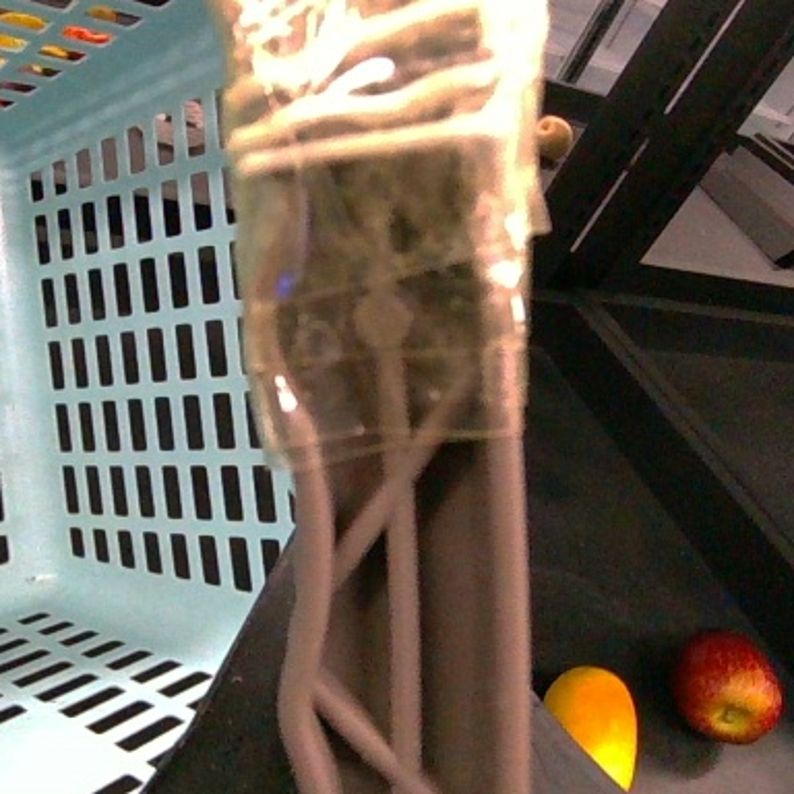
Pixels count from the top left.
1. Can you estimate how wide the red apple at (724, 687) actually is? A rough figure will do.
My estimate is 8 centimetres.
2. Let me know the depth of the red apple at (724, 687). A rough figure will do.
64 centimetres.
